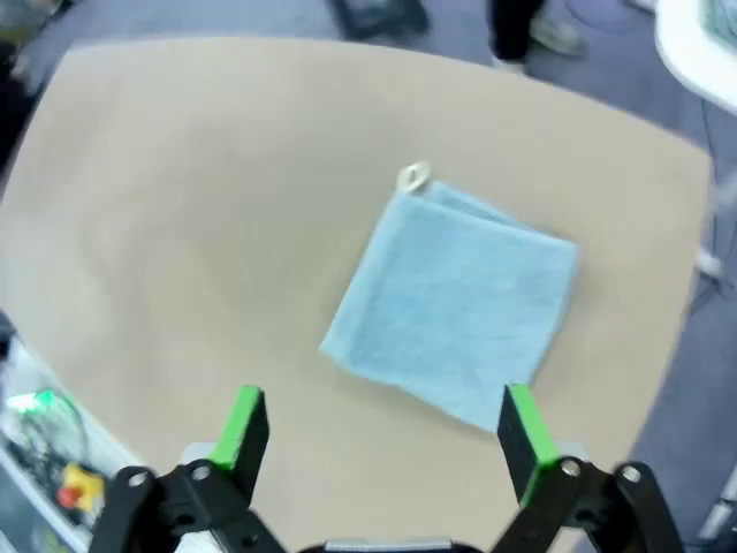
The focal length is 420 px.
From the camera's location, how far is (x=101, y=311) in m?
0.507

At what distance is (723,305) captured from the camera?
3.077ft

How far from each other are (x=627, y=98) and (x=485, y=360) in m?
1.262

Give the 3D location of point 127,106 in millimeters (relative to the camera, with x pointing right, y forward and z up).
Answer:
(-389, 550, 281)

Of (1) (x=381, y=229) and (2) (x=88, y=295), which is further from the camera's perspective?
(2) (x=88, y=295)

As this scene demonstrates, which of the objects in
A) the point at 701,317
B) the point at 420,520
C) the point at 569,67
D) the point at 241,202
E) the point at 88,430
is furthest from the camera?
the point at 569,67

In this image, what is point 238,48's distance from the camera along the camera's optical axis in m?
0.492

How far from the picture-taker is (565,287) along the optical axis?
0.328 meters

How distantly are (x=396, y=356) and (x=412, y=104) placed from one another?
25.8 cm

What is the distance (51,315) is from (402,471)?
1.969 ft

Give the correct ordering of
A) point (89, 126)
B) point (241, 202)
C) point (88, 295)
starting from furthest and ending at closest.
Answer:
1. point (89, 126)
2. point (88, 295)
3. point (241, 202)

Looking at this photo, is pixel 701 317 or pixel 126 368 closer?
pixel 126 368

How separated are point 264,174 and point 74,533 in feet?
2.822

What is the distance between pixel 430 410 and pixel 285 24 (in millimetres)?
1752

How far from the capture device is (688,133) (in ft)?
3.342

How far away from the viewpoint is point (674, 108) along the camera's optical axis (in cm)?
104.3

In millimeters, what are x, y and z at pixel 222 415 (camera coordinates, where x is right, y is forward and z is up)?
(-165, 431, -149)

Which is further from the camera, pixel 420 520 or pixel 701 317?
pixel 701 317

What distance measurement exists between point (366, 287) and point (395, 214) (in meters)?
0.074

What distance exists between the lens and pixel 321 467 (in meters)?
0.394

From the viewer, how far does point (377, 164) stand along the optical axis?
415 millimetres

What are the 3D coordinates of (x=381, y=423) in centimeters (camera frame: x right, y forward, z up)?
(1.1, 38.4, -13.5)

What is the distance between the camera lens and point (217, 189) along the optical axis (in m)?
0.468
